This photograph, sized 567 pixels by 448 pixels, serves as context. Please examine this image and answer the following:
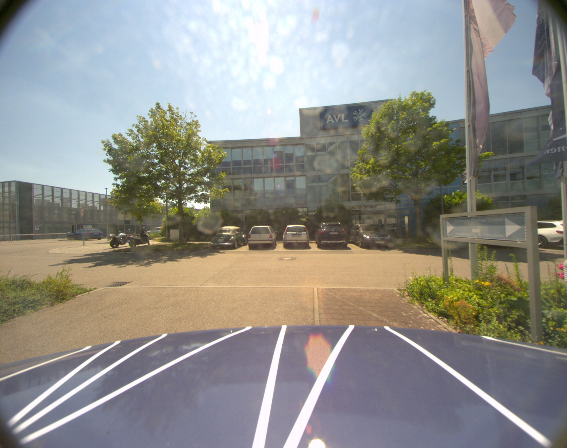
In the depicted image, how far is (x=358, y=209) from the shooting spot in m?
21.8

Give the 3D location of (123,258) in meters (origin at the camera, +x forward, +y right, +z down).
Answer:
(10.73, -8.69, 1.71)

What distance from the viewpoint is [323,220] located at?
18187 mm

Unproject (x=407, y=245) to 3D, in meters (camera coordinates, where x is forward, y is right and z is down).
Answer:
(12.69, 7.85, 1.26)

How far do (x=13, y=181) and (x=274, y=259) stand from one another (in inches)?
1813

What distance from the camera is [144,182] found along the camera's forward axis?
11290mm

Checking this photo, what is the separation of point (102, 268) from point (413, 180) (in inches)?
628

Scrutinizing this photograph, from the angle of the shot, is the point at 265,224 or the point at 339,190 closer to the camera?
the point at 265,224

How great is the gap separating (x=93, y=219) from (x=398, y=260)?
53745mm

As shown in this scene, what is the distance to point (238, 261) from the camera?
9523 mm

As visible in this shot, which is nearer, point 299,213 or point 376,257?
point 376,257

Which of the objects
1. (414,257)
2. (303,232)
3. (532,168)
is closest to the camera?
(414,257)

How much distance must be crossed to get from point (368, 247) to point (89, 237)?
1220 inches

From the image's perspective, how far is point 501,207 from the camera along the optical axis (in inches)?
754

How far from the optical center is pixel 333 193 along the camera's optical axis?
23.6m

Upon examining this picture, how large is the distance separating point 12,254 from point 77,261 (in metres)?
7.66

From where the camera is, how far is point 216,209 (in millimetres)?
22347

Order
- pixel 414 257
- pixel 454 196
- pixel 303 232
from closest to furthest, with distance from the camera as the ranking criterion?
pixel 414 257 → pixel 303 232 → pixel 454 196

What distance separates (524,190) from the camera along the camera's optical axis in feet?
61.4

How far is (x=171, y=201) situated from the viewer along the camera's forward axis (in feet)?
46.5

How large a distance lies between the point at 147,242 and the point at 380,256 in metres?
16.0

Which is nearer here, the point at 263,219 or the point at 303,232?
the point at 303,232

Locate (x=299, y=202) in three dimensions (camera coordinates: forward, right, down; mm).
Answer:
(22555, 1648, -2635)
